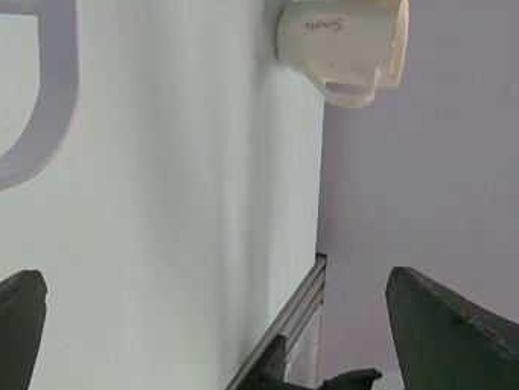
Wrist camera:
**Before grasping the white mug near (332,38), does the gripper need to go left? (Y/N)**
N

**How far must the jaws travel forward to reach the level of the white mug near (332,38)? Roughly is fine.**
approximately 38 cm

